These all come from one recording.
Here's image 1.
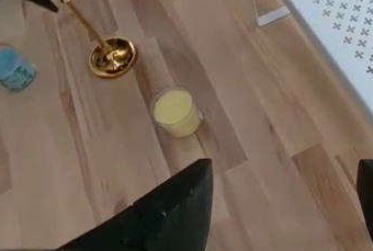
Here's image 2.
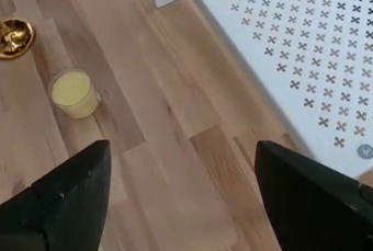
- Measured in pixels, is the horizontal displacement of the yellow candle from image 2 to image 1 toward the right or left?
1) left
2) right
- 2
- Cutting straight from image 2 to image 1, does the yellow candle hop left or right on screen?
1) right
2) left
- 1
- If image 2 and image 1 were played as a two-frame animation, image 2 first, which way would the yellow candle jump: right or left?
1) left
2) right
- 2
